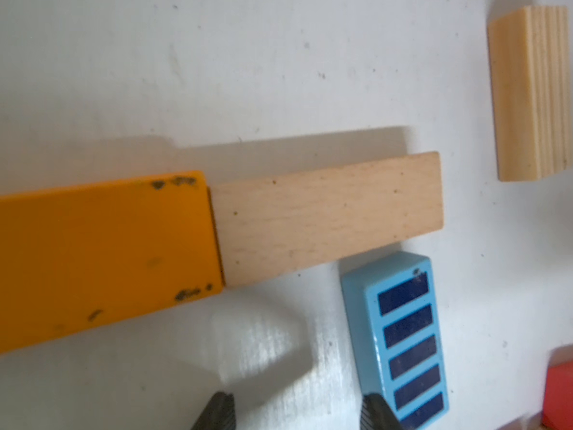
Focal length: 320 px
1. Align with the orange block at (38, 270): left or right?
Left
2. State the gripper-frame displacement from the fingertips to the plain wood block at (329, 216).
Right 0.8 centimeters, up 5.0 centimeters, forward 1.9 centimeters
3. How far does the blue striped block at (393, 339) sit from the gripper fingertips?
3.6 centimeters
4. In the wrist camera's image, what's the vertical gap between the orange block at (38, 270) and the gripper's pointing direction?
Up 5.2 centimeters
